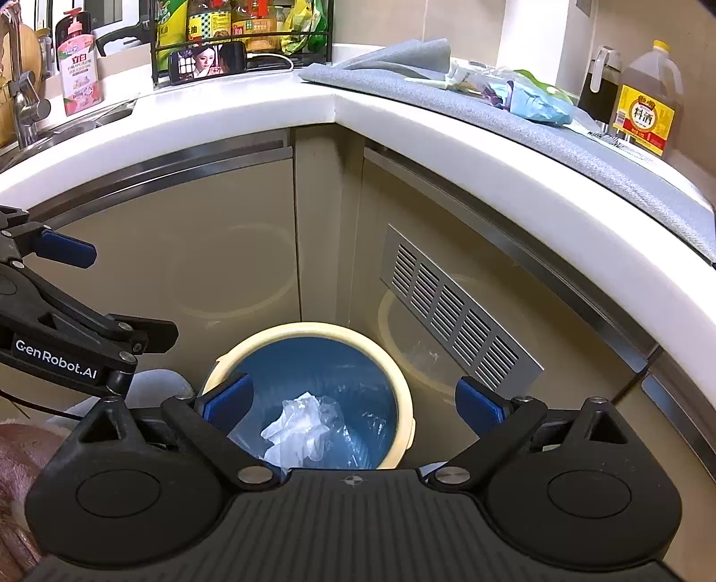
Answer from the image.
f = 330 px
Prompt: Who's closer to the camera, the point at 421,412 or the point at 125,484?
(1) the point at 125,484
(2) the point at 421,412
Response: 1

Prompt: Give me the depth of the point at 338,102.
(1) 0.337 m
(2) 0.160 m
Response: 1

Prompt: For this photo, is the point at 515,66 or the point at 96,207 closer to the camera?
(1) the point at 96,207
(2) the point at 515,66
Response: 1

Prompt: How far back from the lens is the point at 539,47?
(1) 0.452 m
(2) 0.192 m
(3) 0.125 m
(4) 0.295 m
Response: 1

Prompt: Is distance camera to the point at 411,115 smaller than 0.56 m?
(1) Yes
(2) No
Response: 1

